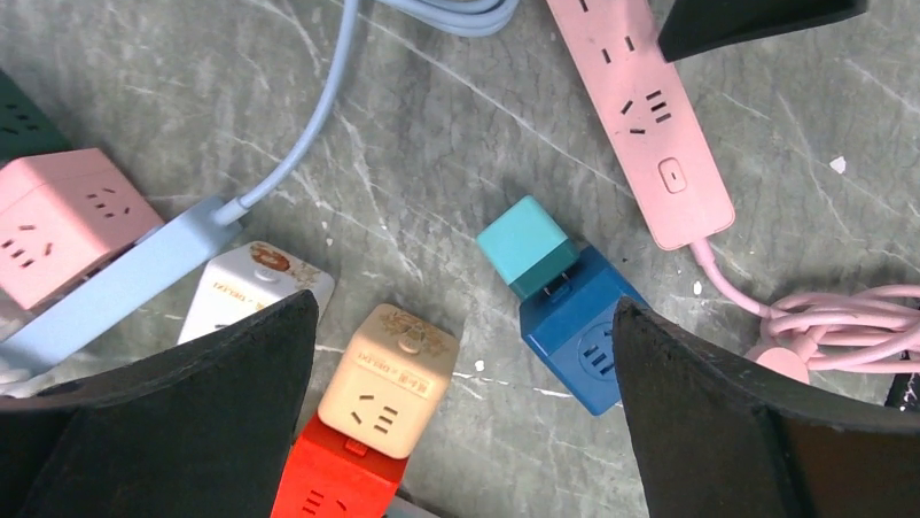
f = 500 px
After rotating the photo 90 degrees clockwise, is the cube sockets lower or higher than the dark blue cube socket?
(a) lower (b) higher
b
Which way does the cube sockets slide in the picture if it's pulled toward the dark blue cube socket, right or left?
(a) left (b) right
b
